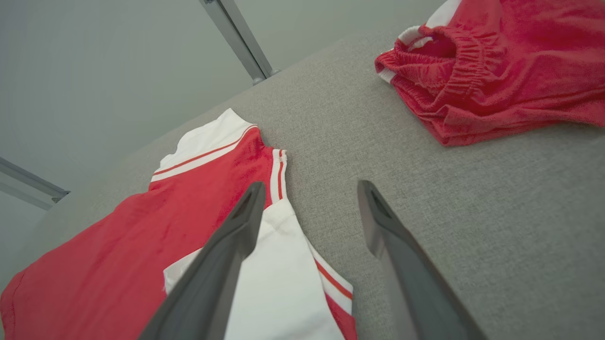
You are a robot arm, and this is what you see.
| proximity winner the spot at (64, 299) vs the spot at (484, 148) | spot at (484, 148) |
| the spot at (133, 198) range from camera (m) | 0.31 |
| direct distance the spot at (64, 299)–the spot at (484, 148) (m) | 0.47 |
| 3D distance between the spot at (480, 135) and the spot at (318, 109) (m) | 0.16 |
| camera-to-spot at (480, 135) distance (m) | 0.17 |
